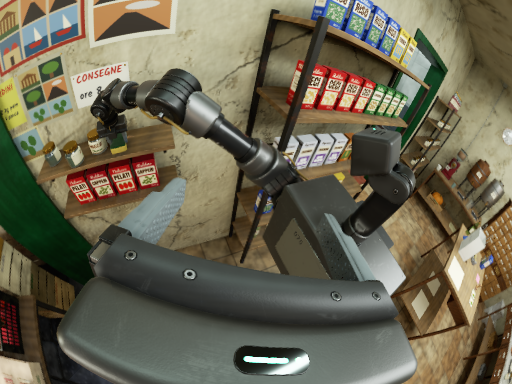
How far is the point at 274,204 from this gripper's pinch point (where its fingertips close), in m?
0.375

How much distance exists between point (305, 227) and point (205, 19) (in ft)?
2.513

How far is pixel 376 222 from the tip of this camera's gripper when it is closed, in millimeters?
285

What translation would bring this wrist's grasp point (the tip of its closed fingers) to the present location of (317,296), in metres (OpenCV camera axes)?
(0.022, 0.023, -0.094)

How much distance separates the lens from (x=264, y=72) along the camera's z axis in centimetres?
75.7

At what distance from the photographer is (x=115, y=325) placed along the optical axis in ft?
0.100

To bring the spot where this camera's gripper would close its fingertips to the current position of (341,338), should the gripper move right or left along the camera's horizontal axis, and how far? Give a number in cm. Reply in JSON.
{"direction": "right", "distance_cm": 2.6}

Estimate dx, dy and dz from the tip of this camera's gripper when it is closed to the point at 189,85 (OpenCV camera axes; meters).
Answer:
(-0.131, -0.225, 0.186)

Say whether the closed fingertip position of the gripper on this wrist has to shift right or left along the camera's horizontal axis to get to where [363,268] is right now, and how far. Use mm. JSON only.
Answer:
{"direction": "right", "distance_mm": 63}

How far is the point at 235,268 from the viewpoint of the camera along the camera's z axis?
0.062m

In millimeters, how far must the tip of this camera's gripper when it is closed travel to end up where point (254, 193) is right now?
1239

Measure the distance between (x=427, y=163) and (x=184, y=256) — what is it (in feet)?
13.552

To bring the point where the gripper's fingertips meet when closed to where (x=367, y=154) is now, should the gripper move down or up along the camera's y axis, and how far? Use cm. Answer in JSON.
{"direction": "up", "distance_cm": 7.0}

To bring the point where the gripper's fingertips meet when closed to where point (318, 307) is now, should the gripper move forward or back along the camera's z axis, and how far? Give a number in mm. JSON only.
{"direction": "back", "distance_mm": 98}

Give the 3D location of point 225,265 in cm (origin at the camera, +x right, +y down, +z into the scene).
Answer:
(-1.0, 2.5, 6.2)

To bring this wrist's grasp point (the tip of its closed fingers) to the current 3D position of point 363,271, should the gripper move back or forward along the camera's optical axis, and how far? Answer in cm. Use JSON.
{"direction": "back", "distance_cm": 5.9}

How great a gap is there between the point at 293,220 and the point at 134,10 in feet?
2.742

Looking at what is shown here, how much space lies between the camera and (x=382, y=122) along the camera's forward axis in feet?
3.025

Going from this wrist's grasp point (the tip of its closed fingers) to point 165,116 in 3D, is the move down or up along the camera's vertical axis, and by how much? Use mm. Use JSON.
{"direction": "up", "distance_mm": 168}

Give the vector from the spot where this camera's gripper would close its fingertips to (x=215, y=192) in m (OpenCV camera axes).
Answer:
(-0.273, -0.009, 1.160)
